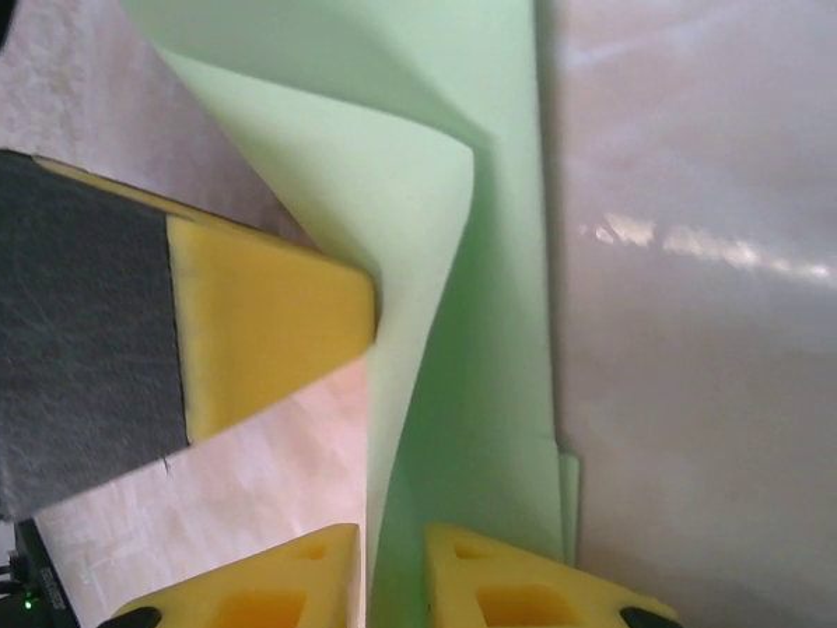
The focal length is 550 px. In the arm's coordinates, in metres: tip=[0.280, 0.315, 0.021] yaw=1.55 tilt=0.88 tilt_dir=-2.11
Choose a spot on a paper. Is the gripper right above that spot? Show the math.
Paper: pixel (473, 420)
Where the gripper would land: (393, 549)
Offset right in the image ≈ 0.011 m
Offset up in the image ≈ 0.022 m
Image right, in the arm's axes = (cos(yaw), sin(yaw)) = (cos(1.55), sin(1.55)) = (0.021, 1.000)
Image up, in the arm's axes = (-sin(yaw), cos(yaw)) = (-1.000, 0.021)
Move = offset right × image right + offset up × image up = 0.011 × (0.021, 1.000) + 0.022 × (-1.000, 0.021) = (-0.022, 0.011) m
New position = tip + move = (0.280, 0.315) + (-0.022, 0.011) = (0.258, 0.326) m
Length of the move = √((-0.022)² + 0.011²) = 0.025 m
Lined up (within 0.02 m)? 0.025 ≥ 0.02, so no
